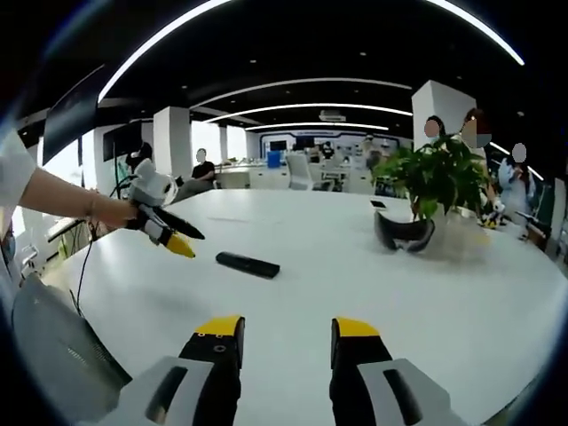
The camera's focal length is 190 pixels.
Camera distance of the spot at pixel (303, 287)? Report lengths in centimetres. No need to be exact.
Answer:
32cm
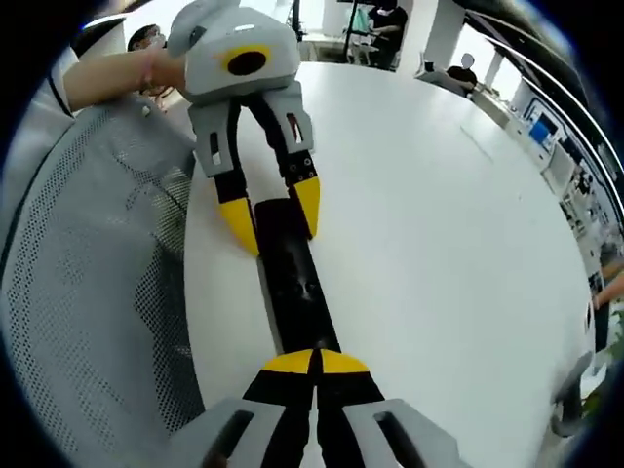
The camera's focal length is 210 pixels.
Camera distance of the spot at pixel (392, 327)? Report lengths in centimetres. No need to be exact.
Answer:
14cm
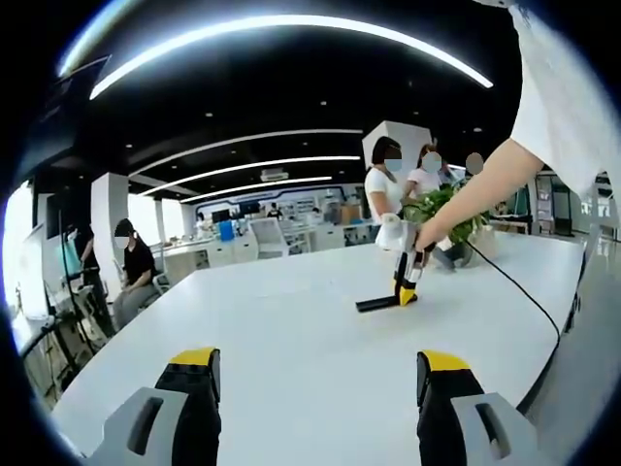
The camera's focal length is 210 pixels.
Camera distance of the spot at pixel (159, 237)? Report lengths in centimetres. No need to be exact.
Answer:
402cm
